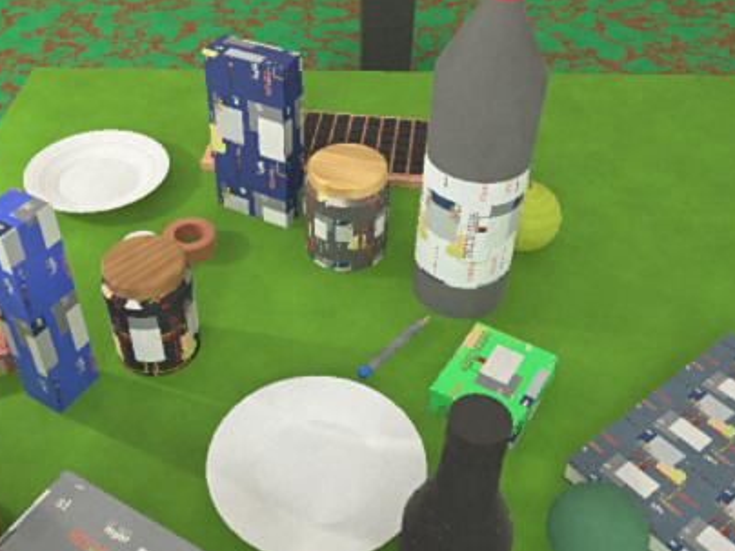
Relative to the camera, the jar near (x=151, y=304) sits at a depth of 627 mm.
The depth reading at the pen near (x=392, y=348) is 713 mm.
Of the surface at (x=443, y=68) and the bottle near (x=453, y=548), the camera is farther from the surface at (x=443, y=68).
